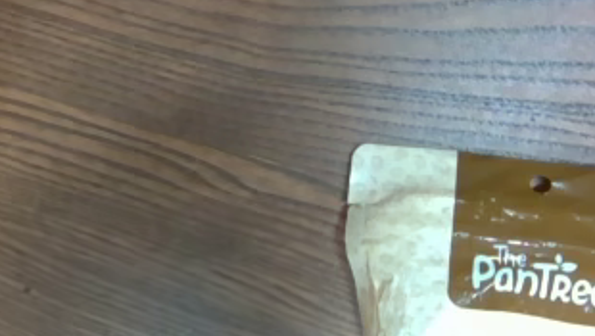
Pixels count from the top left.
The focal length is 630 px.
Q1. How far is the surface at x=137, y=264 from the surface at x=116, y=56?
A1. 10.1 centimetres.

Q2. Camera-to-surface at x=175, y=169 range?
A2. 29.3 centimetres.

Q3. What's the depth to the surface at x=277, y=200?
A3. 29.2 centimetres.

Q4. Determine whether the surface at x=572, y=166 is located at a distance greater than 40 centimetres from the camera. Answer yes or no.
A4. No.

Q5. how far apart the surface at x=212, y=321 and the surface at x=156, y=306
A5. 2.9 centimetres.

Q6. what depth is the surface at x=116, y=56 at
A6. 28.9 centimetres.

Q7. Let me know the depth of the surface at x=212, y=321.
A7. 29.8 centimetres.

